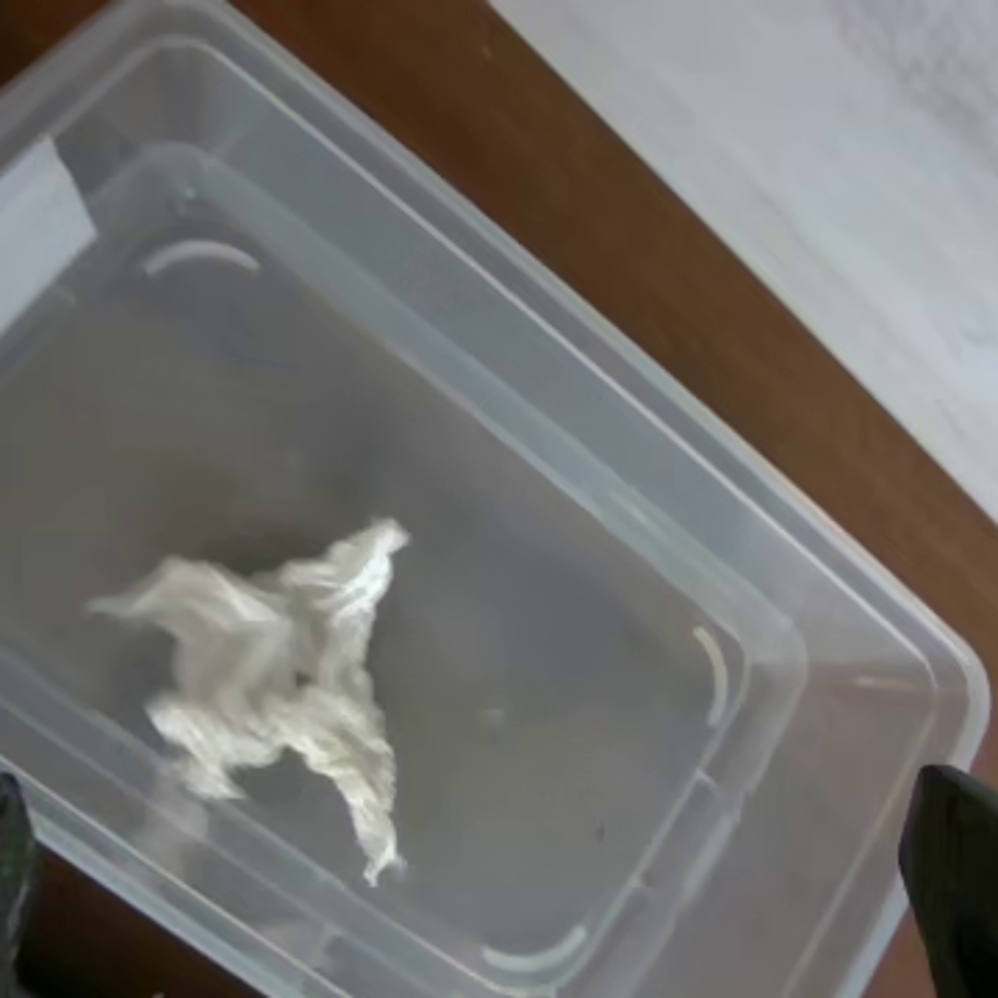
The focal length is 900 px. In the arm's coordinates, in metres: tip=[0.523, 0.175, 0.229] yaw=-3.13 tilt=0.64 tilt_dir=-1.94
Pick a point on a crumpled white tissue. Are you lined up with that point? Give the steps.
Crumpled white tissue: at (281, 680)
Going straight down, the gripper lands at: (304, 688)
Error right in the picture ≈ -0.008 m
Error up in the picture ≈ 0.002 m
Picture right, in the arm's axes = (cos(yaw), sin(yaw)) = (cos(-3.13), sin(-3.13)) = (-1.000, -0.012)
Picture up, in the arm's axes = (-sin(yaw), cos(yaw)) = (0.012, -1.000)
Move = error right × picture right + error up × picture up = -0.008 × (-1.000, -0.012) + 0.002 × (0.012, -1.000) = (0.008, -0.002) m
Target = tip + move = (0.523, 0.175) + (0.008, -0.002) = (0.531, 0.173) m
Distance to move = √(0.008² + (-0.002)²) = 0.008 m
Lined up (within 0.02 m)? 0.008 < 0.02, so yes
